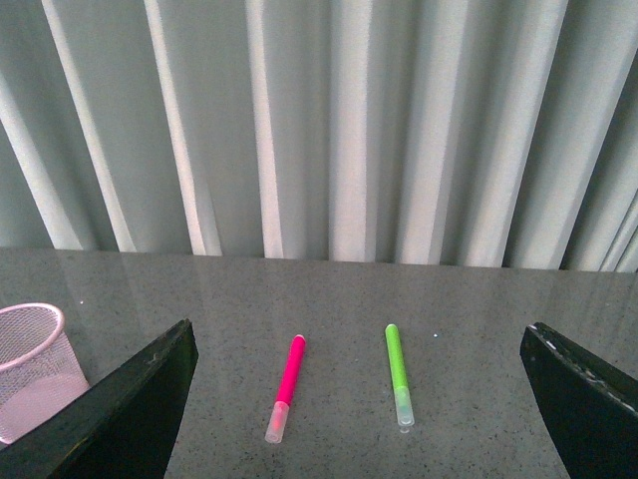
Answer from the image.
- Where along the depth axis is point (113,327), counting from the camera, in meters? No need to be exact. Digits only.
= 0.51
- How far does the camera sit from point (321,227), in meters? No need to be exact. Digits only.
= 0.68
- What's the spatial distance between point (43,326) and point (86,212), in meters? No need to be exact. Digits only.
= 0.36
- is point (531,69) more distant from the lens than point (168,208)
(Y/N)
= N.
- Measure point (531,69) to point (430,223), straight line. [meters] No need to be exact. Digits only.
= 0.24
- So how far away from us is point (430,223) in this picture, in meters? No need to be exact. Digits only.
= 0.61
- Guess how far point (86,212) is from the lens. [meters] No need to be exact. Digits only.
= 0.68
